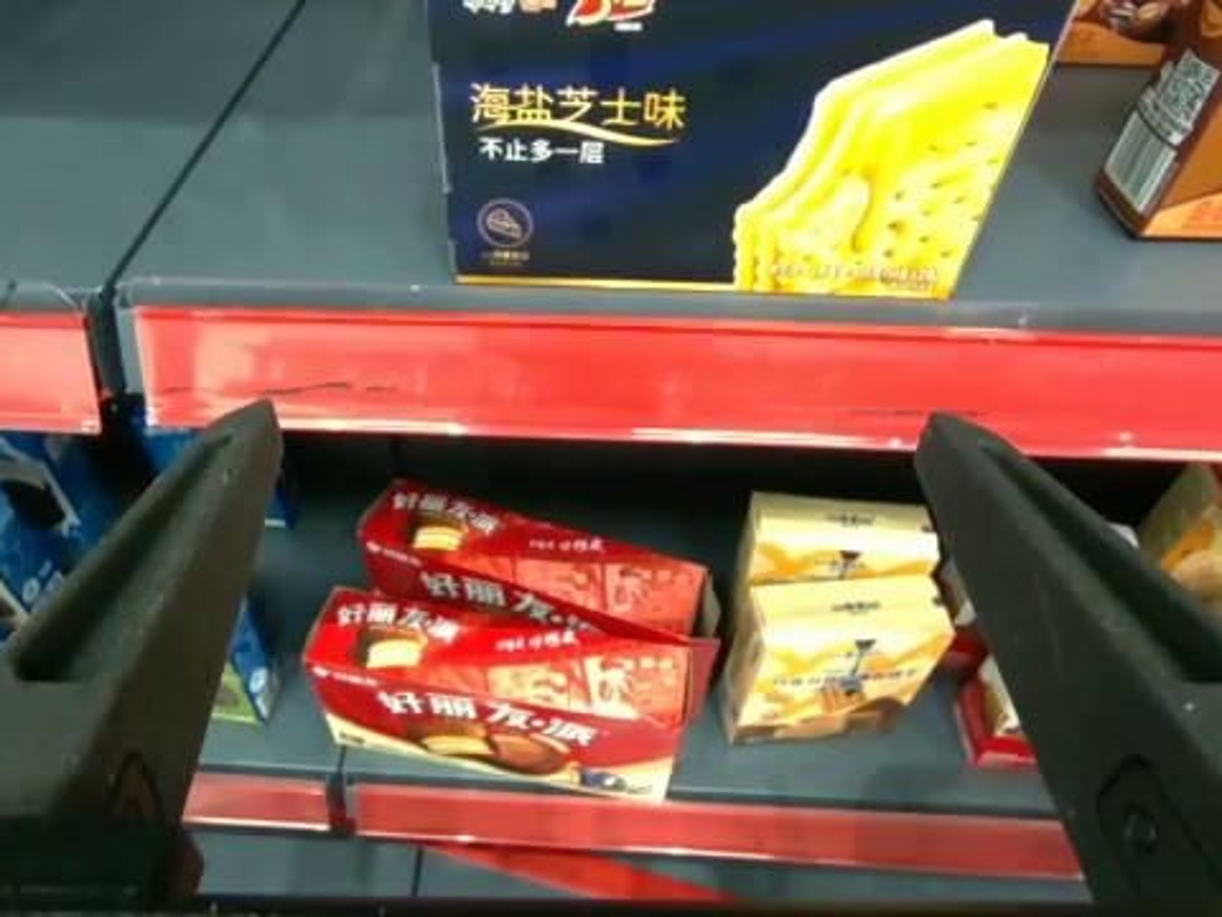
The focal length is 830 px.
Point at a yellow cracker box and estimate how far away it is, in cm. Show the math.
Location: (841, 640)
Opposite edges: (726, 666), (942, 651)
Apparent size = √((942 - 726)² + (666 - 651)²) = 217 px
Real size ≈ 13.4 cm
Distance from the camera = focal length · real size / apparent size = 830 · 13.4 / 217 = 51.3 cm
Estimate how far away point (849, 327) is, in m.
0.262
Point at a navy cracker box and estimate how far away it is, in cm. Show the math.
Location: (706, 143)
Opposite edges: (444, 149), (1011, 149)
Apparent size = 1011 - 444 = 567 px
Real size ≈ 15.9 cm
Distance from the camera = focal length · real size / apparent size = 830 · 15.9 / 567 = 23.3 cm
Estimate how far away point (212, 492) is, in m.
0.097
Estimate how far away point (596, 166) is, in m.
0.239
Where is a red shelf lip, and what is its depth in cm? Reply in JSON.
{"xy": [462, 373], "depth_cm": 27.6}
